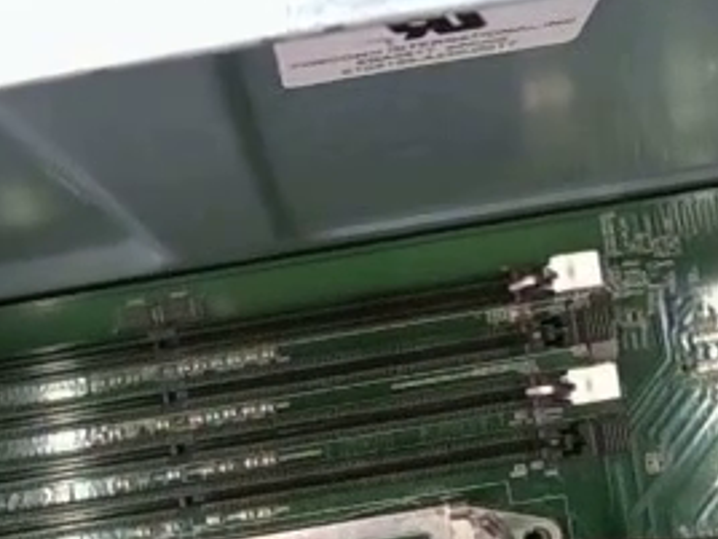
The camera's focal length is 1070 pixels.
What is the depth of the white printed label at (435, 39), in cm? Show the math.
Actual span ≈ 3.0 cm
Endpoints: (280, 65), (587, 14)
Span in the image = √((587 − 280)² + (65 − 14)²) = 311 px
Depth = focal length × actual span / span in the image = 1070 × 3.0 / 311 = 10.3 cm
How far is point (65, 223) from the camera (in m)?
0.164
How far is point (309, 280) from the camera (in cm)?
21.2
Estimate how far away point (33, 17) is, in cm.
6.2
